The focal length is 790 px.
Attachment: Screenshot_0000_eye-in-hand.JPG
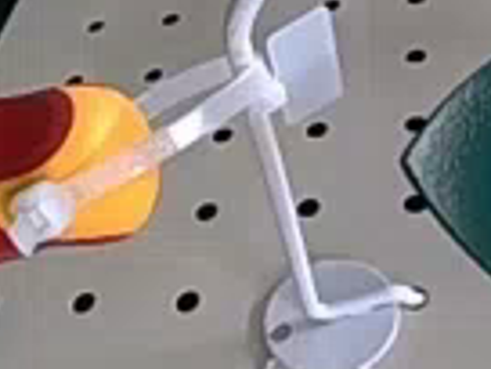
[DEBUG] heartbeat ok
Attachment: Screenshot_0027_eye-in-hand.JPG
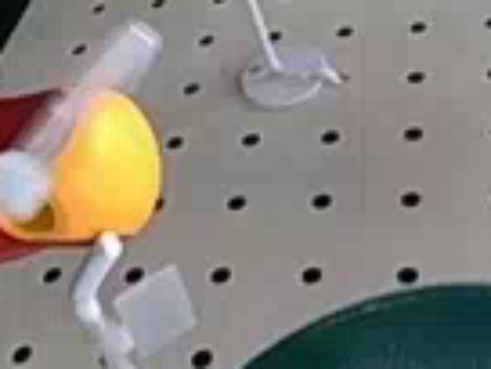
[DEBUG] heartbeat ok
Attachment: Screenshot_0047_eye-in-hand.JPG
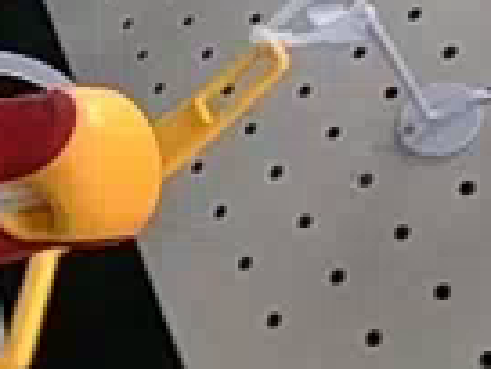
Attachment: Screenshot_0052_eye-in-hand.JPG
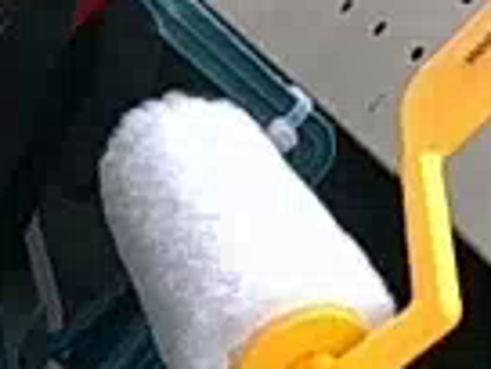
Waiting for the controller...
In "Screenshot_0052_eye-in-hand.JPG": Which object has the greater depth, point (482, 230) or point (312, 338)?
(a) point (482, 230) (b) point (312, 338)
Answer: (a) point (482, 230)
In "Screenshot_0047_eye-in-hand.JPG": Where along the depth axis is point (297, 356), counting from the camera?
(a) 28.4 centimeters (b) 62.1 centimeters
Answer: (a) 28.4 centimeters
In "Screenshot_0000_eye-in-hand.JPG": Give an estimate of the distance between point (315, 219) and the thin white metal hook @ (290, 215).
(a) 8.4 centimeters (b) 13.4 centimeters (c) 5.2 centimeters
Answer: (c) 5.2 centimeters
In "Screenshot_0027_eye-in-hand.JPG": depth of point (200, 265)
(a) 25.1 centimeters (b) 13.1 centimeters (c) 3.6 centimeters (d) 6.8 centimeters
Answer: (a) 25.1 centimeters
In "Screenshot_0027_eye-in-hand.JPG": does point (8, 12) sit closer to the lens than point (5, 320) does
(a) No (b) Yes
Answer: (a) No
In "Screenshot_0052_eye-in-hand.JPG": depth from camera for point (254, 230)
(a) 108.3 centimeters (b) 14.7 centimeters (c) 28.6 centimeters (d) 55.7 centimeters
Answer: (b) 14.7 centimeters
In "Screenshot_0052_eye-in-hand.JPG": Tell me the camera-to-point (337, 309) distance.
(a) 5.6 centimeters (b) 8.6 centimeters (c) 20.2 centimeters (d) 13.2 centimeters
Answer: (d) 13.2 centimeters
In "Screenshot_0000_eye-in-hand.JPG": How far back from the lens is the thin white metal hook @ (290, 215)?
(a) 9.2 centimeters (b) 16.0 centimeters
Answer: (b) 16.0 centimeters
